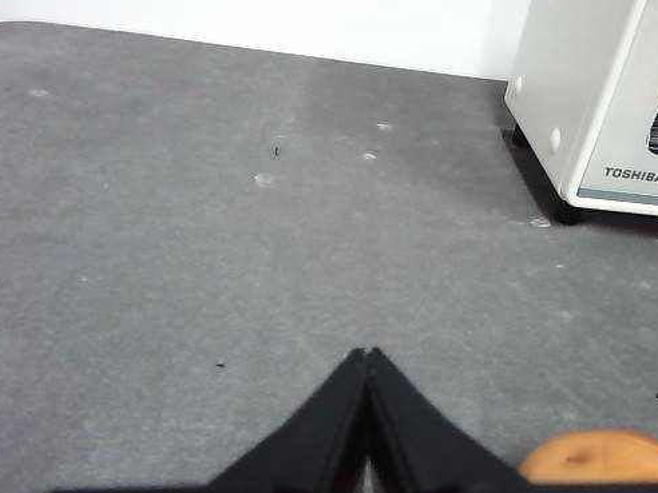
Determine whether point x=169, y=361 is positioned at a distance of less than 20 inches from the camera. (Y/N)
Y
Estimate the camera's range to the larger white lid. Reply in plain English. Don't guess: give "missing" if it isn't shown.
missing
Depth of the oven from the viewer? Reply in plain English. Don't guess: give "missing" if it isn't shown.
It's 14.1 inches away.
